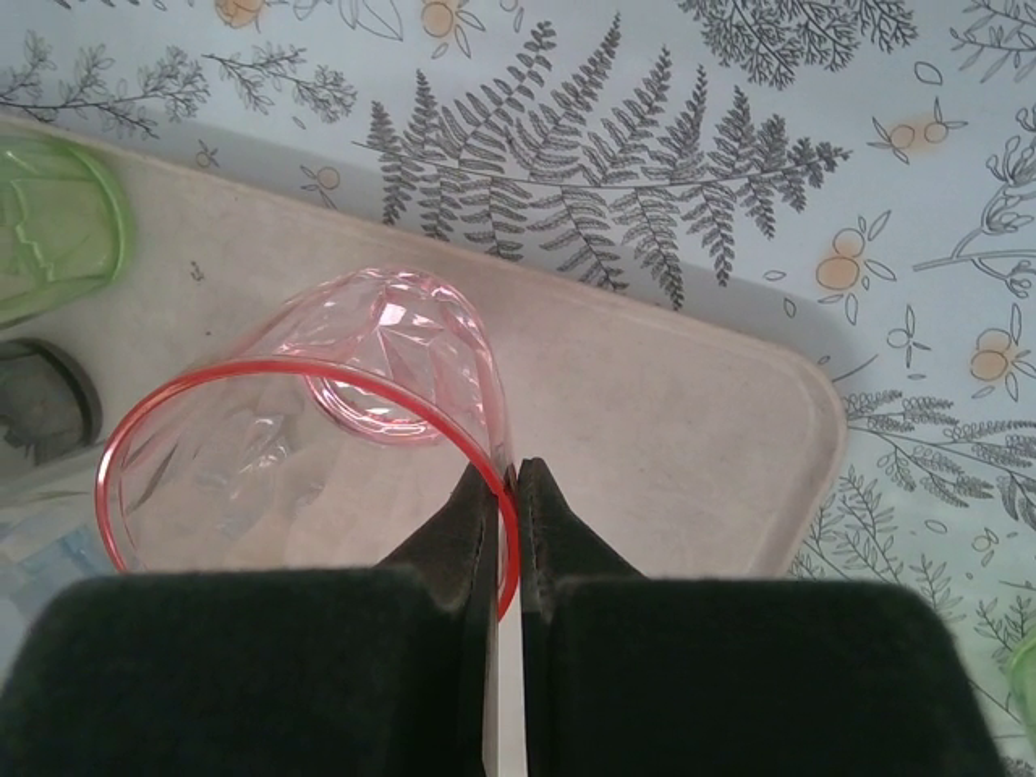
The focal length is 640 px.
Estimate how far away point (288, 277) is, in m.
0.246
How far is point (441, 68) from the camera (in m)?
0.212
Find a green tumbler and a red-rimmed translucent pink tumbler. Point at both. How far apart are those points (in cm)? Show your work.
Green tumbler: pixel (67, 222), depth ≈ 22.3 cm
Red-rimmed translucent pink tumbler: pixel (368, 462), depth ≈ 25.4 cm
Offset across the image ≈ 13.3 cm
Depth offset = 25.4 − 22.3 = 3.1 cm
Distance = √(offset across the image² + depth offset²) = √(13.3² + 3.1²) = 13.7 cm
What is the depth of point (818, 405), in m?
0.218
